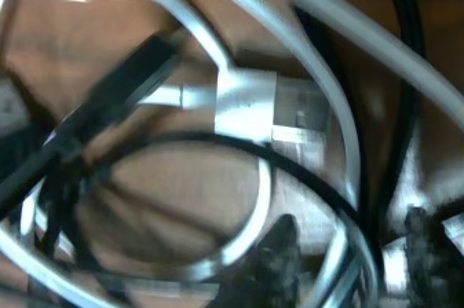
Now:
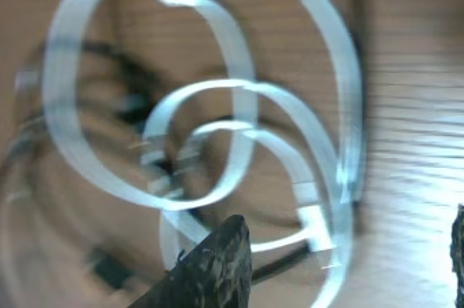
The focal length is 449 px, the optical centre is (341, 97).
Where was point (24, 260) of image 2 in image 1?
out of view
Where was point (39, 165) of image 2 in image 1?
out of view
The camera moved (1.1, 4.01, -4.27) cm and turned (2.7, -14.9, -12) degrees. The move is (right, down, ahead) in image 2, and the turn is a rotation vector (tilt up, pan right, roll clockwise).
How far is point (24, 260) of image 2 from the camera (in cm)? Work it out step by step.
Match in image 1: out of view, so can't triangulate
Estimated depth ~ 35.0 cm
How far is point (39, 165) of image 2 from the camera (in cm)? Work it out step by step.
Match in image 1: out of view, so can't triangulate
Estimated depth ~ 29.7 cm
